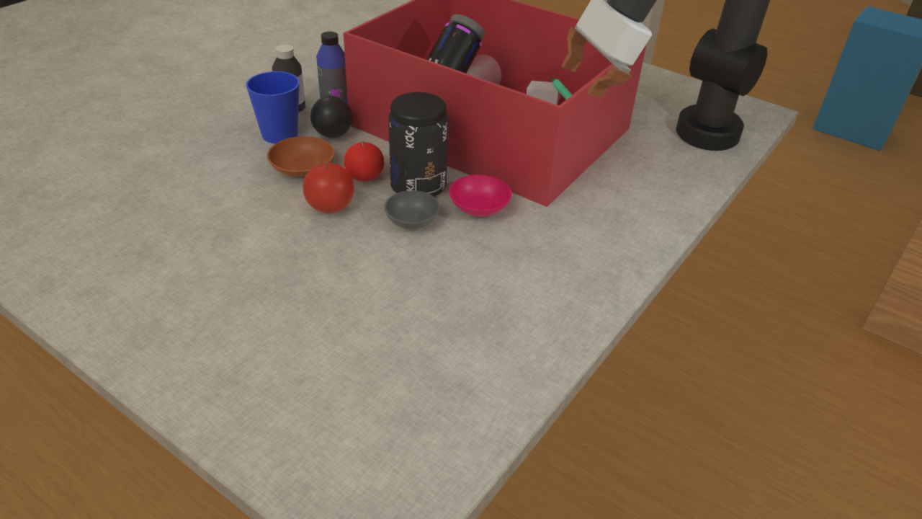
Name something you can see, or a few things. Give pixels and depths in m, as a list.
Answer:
- cup (275, 107): 1.203 m
- bottle (331, 67): 1.307 m

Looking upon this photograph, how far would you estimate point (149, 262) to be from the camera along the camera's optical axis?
101.4cm

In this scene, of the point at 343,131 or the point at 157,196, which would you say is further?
the point at 343,131

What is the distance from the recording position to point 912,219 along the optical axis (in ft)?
8.667

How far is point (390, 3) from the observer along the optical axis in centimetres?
174.4

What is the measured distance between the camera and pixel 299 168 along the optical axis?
119.5cm

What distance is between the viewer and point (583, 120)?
1131 millimetres

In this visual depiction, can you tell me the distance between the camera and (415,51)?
4.528 feet

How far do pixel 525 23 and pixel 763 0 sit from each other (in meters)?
0.401

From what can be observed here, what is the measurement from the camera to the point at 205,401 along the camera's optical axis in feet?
2.741

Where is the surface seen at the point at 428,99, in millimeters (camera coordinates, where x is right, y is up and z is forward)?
(-48, 237, 1097)

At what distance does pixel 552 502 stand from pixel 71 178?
121.1 centimetres

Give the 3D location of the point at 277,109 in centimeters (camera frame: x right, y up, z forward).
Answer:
(-29.8, 24.3, 120.7)

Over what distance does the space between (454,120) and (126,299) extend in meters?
0.539

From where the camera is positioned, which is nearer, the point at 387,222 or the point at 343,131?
the point at 387,222

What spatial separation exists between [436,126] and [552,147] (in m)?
0.170

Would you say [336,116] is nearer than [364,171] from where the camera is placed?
No

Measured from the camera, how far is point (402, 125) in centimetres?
106.8
